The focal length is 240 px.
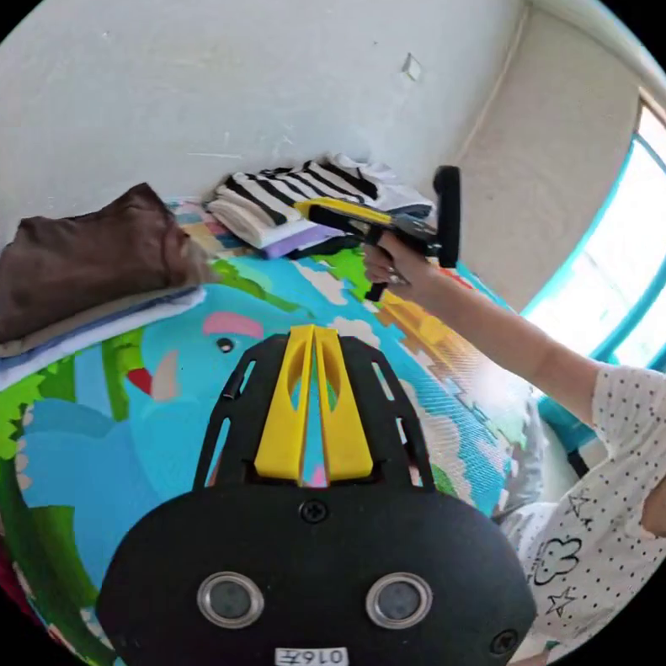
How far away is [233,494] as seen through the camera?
4.8cm

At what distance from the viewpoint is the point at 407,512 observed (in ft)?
0.151

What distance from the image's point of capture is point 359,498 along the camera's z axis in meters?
0.049

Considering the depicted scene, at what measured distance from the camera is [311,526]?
43 mm

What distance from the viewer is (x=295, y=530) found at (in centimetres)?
4.3

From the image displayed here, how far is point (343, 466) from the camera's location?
2.48 inches

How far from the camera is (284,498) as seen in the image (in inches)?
1.92
